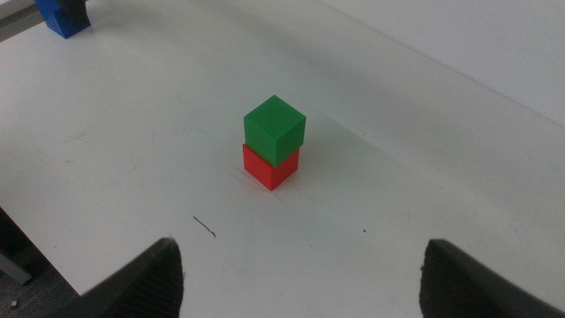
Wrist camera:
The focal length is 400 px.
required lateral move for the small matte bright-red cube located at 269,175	left
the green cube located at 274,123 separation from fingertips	32.4 cm
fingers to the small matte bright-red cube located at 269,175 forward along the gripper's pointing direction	34.7 cm
